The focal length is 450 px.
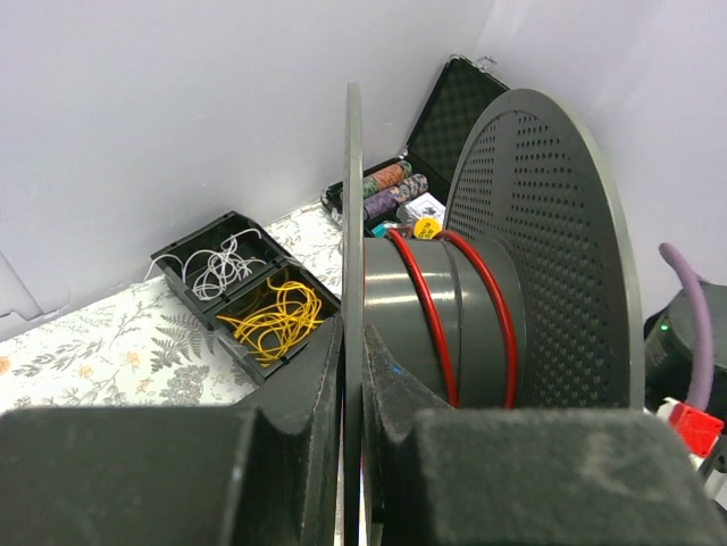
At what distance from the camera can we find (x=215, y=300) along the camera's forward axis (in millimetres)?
589

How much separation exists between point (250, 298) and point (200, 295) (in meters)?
0.09

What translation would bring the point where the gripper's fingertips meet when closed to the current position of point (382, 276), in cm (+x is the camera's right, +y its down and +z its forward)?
(1.1, -1.8, 1.1)

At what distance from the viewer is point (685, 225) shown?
2.204ft

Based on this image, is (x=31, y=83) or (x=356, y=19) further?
(x=356, y=19)

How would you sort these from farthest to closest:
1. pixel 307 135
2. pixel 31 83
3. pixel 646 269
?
1. pixel 646 269
2. pixel 307 135
3. pixel 31 83

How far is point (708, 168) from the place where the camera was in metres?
0.62

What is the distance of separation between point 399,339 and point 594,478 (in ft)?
0.41

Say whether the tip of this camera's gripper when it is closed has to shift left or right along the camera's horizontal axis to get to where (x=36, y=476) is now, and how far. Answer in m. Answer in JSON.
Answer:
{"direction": "left", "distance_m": 0.021}

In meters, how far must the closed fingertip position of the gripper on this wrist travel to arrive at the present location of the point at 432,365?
0.03

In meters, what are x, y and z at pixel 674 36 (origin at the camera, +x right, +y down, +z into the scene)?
(0.426, -0.320, 0.588)

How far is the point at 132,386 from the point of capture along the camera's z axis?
0.58 meters

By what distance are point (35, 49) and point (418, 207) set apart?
603mm

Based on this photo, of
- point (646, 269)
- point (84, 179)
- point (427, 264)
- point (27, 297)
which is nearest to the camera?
point (427, 264)

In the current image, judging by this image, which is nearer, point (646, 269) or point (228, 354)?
point (228, 354)

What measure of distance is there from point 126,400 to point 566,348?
583mm

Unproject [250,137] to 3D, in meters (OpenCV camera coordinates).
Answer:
(-0.145, -0.195, 0.619)

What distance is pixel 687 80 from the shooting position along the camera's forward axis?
0.60m

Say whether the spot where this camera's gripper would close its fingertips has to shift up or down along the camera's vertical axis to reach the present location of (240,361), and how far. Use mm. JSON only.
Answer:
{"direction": "down", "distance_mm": 93}

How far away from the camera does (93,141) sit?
47.8 centimetres

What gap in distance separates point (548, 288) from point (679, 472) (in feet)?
0.38

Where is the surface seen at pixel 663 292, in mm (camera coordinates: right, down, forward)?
(519, 26, 739)

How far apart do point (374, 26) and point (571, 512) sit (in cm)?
69.0

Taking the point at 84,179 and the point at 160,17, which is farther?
the point at 84,179

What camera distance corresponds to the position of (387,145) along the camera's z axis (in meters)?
0.86

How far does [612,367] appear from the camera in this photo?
0.11 m

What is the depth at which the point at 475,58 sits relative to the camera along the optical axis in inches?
31.98
